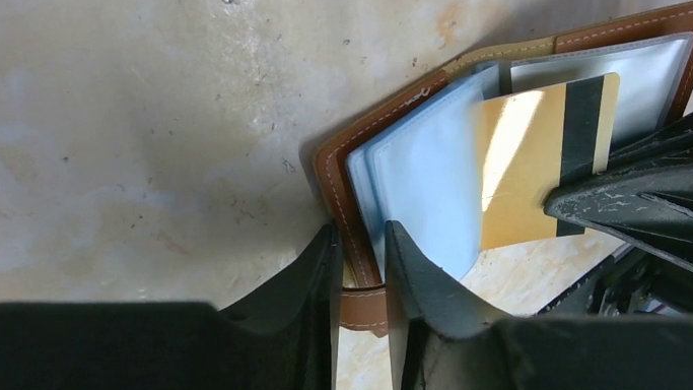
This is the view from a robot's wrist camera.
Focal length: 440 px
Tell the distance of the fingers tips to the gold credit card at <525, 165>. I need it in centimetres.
7.6 cm
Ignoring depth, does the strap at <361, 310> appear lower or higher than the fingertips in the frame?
lower
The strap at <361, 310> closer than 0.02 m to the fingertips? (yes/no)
no
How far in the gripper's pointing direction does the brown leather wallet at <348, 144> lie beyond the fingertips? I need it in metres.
0.014 m
